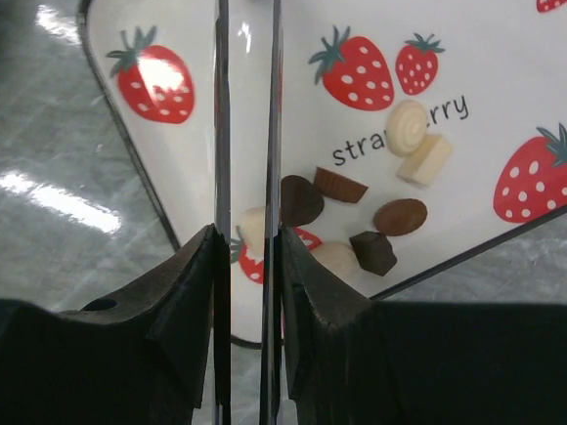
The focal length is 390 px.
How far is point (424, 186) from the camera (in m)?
0.281
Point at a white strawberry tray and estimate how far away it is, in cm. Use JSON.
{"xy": [490, 83], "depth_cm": 27.9}
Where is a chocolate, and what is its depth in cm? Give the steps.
Position in the image: (335, 186)
Edges: (315, 179), (363, 196)
Apparent size = sqrt((363 - 315)^2 + (196 - 179)^2) = 51 px
Actual size: about 3.4 cm
Distance = focal length * actual size / apparent size = 390 * 3.4 / 51 = 26.0 cm
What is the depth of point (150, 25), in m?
0.241
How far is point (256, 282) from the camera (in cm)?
27.0
